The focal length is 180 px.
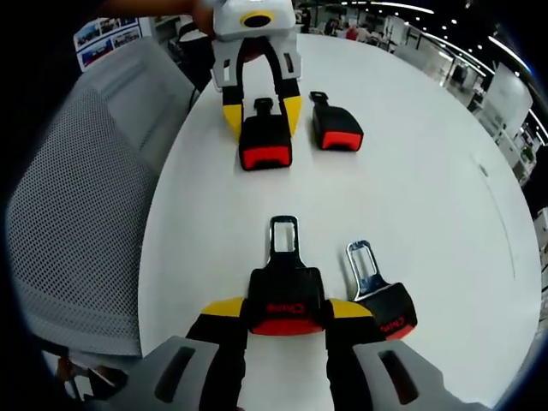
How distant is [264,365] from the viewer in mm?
104

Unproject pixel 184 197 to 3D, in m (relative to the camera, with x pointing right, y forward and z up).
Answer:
(-0.100, 0.173, 0.016)

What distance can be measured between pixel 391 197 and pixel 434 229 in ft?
0.226

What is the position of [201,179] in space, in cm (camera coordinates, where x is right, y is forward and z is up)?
(-8.5, 18.3, 3.7)

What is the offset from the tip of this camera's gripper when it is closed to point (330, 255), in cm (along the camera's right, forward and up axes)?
(3.8, 2.0, 2.6)

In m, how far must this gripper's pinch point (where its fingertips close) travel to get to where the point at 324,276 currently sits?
0.035

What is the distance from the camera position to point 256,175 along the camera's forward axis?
7.24 inches

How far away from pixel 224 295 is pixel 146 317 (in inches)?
3.44

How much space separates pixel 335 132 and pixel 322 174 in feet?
0.162

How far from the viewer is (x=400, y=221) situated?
159mm

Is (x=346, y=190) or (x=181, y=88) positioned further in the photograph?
(x=181, y=88)

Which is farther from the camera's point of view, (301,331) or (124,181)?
(124,181)

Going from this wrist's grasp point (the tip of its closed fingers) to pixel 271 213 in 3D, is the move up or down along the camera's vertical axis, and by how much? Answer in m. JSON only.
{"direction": "up", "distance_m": 0.061}

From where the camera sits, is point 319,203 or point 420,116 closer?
point 319,203

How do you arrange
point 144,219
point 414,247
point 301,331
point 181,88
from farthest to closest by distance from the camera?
point 181,88 → point 144,219 → point 414,247 → point 301,331

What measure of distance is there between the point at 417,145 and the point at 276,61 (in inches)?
9.64

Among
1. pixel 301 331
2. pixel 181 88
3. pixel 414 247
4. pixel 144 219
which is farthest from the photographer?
pixel 181 88

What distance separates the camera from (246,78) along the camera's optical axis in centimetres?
31.7

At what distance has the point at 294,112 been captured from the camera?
0.186m

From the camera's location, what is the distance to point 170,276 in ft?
0.444

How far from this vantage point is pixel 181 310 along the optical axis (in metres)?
0.122

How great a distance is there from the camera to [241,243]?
151 millimetres

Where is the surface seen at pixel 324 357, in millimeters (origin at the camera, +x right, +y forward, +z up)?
(35, 106, -113)

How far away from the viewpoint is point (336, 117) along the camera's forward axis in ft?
0.615

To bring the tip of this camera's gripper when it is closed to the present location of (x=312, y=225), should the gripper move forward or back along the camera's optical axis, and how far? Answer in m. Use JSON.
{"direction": "forward", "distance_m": 0.033}

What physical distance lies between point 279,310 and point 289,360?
0.179 ft

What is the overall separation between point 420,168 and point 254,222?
235 mm
